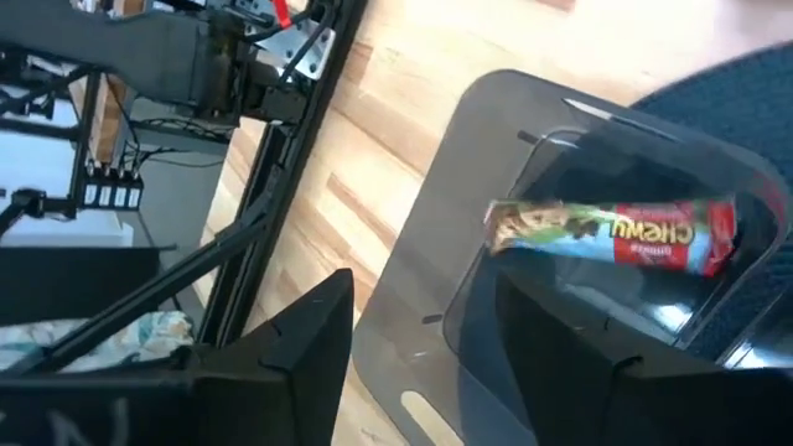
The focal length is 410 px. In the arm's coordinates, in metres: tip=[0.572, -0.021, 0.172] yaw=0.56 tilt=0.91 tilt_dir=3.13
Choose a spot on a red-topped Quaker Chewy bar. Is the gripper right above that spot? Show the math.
Red-topped Quaker Chewy bar: pixel (675, 236)
Going straight down, the gripper lands at: (627, 272)
Offset right in the picture ≈ 0.027 m
Offset up in the picture ≈ 0.017 m
Picture right, in the arm's axes = (cos(yaw), sin(yaw)) = (cos(0.56), sin(0.56)) = (0.847, 0.531)
Picture up, in the arm's axes = (-sin(yaw), cos(yaw)) = (-0.531, 0.847)
Move = offset right * picture right + offset up * picture up = 0.027 * (0.847, 0.531) + 0.017 * (-0.531, 0.847) = (0.014, 0.029) m
Goal = tip + move = (0.572, -0.021) + (0.014, 0.029) = (0.586, 0.008) m
Length of the move = sqrt(0.014^2 + 0.029^2) = 0.032 m
Lined up (within 0.02 m)? 0.032 >= 0.02, so no
